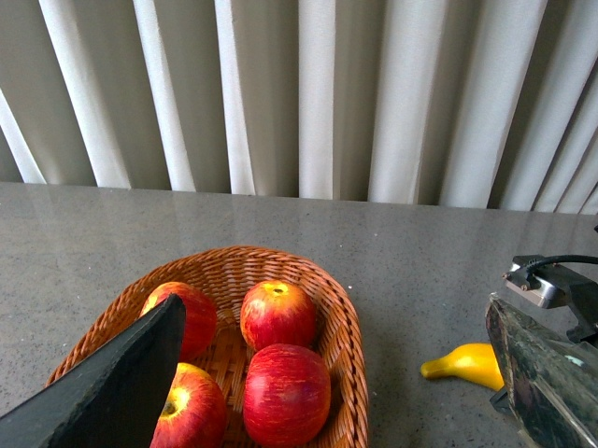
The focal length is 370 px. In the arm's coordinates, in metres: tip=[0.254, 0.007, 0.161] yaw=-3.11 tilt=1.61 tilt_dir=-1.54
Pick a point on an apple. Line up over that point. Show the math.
Apple: at (287, 383)
Where the gripper would land: below the image
Offset right in the image ≈ -0.013 m
Offset up in the image ≈ 0.096 m
Image right, in the arm's axes = (cos(yaw), sin(yaw)) = (cos(-3.11), sin(-3.11)) = (-1.000, -0.032)
Image up, in the arm's axes = (-sin(yaw), cos(yaw)) = (0.032, -1.000)
Move = offset right · image right + offset up · image up = -0.013 · (-1.000, -0.032) + 0.096 · (0.032, -1.000) = (0.016, -0.096) m
Goal = tip + move = (0.254, 0.007) + (0.016, -0.096) = (0.270, -0.089) m
Distance to move = √(0.016² + (-0.096)²) = 0.097 m
Already lined up (within 0.02 m)? 0.097 ≥ 0.02, so no
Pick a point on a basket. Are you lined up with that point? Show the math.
Basket: at (225, 271)
Where the gripper would land: below the image
Offset right in the image ≈ -0.087 m
Offset up in the image ≈ 0.279 m
Image right, in the arm's axes = (cos(yaw), sin(yaw)) = (cos(-3.11), sin(-3.11)) = (-1.000, -0.032)
Image up, in the arm's axes = (-sin(yaw), cos(yaw)) = (0.032, -1.000)
Move = offset right · image right + offset up · image up = -0.087 · (-1.000, -0.032) + 0.279 · (0.032, -1.000) = (0.096, -0.276) m
Goal = tip + move = (0.254, 0.007) + (0.096, -0.276) = (0.350, -0.269) m
Distance to move = √(0.096² + (-0.276)²) = 0.292 m
Lined up (within 0.02 m)? 0.292 ≥ 0.02, so no
